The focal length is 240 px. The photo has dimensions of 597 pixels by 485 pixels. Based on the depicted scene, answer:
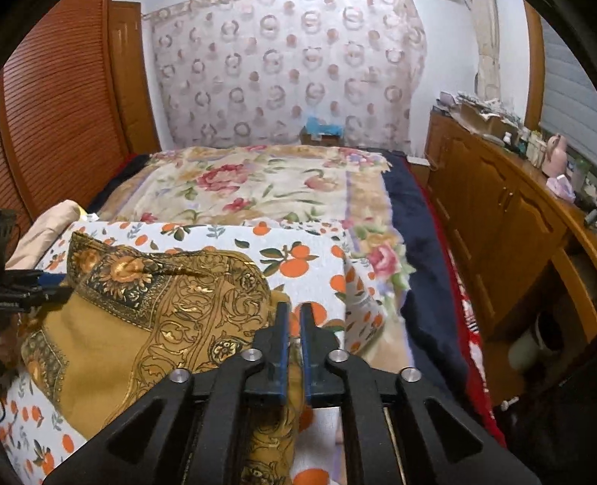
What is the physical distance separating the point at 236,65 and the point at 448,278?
199.8cm

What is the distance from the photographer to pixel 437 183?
157.1 centimetres

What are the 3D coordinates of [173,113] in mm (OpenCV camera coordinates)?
(-1165, -1220, 1747)

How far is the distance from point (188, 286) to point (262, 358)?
0.111m

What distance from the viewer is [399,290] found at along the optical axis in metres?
0.523

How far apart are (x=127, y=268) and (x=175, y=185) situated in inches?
39.12

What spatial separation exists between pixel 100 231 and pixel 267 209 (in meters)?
0.553

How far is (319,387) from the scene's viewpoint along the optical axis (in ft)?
0.218

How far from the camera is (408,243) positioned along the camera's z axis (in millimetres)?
644

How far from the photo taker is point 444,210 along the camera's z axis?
57.71 inches

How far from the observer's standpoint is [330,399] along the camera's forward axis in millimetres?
64

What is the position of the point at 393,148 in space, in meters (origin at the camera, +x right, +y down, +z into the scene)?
(0.796, -0.787, 1.754)

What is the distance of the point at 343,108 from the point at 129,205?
64.30 inches

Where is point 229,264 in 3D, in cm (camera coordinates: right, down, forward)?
(-5.4, 1.7, 18.0)

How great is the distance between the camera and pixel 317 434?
0.117 m

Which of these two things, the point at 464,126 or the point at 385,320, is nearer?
the point at 385,320

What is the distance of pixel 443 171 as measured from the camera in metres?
1.456

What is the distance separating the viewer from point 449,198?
138.6 centimetres

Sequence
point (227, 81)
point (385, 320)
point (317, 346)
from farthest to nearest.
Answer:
point (227, 81), point (385, 320), point (317, 346)

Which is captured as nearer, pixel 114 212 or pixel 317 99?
pixel 114 212

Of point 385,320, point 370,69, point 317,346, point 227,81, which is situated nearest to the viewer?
point 317,346

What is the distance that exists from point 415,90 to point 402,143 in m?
0.487

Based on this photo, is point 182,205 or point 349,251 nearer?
point 349,251
